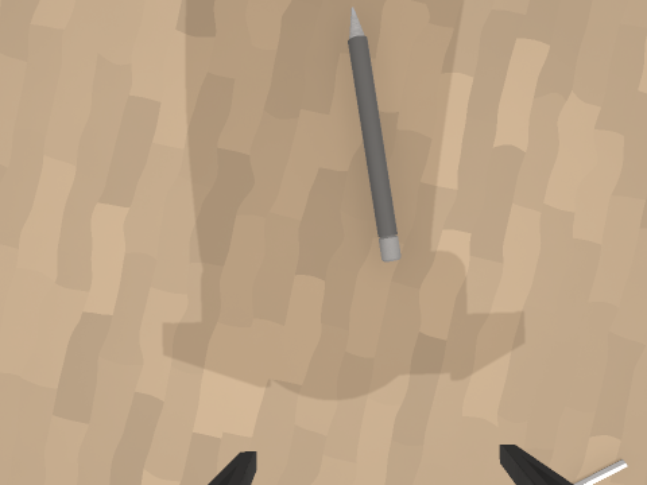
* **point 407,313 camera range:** 20 cm
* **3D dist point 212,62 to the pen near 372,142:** 8 cm
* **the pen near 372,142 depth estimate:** 20 cm
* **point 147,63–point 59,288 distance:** 11 cm
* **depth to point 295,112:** 20 cm
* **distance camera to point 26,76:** 21 cm
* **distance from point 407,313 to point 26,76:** 20 cm
